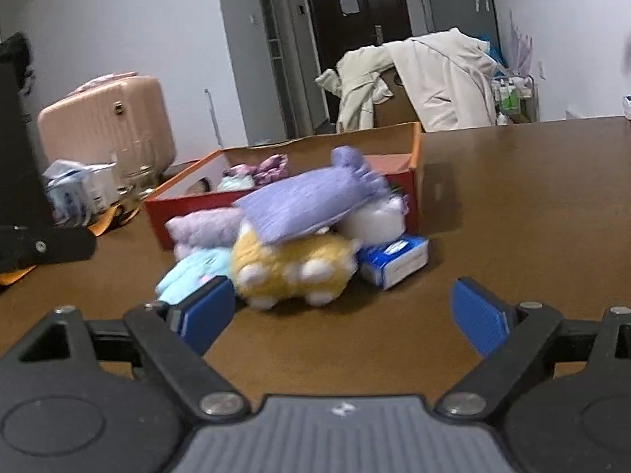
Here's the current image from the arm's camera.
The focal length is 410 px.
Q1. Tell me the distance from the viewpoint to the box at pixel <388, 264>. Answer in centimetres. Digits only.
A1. 32.3

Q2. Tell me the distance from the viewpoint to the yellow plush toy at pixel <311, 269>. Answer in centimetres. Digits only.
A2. 30.2

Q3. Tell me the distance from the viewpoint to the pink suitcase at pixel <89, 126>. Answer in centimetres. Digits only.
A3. 75.9

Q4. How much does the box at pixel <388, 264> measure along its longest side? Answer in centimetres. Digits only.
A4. 6.1

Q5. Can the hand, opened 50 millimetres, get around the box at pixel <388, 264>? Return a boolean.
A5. true

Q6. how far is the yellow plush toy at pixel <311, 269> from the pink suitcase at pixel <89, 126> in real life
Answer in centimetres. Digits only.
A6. 72.1

